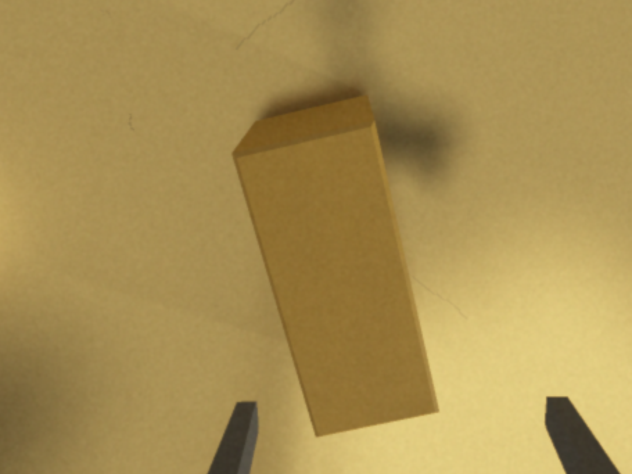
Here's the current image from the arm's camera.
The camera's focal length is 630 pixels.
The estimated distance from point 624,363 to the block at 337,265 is 147 mm.
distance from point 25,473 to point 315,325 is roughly 173 mm
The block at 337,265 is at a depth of 192 mm.
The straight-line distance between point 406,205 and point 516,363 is 84 mm.
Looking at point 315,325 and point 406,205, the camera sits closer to point 315,325.
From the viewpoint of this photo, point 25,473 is 291 mm away.
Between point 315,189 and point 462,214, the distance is 80 mm.
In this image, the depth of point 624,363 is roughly 261 mm.
